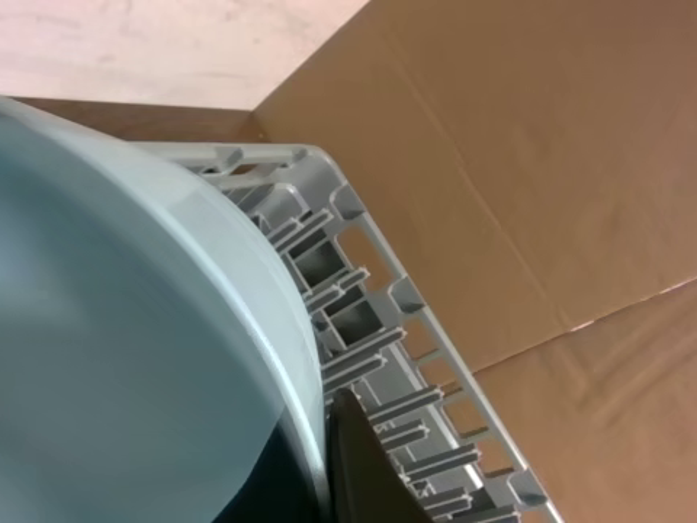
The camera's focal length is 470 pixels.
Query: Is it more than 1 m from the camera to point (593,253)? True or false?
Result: False
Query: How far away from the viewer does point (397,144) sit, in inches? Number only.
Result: 20.5
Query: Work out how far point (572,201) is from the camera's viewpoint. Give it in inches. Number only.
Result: 18.7
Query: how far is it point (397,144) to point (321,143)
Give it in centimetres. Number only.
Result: 9.1
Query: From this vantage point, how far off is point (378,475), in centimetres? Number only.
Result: 6.3
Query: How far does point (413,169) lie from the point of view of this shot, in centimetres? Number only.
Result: 52.1
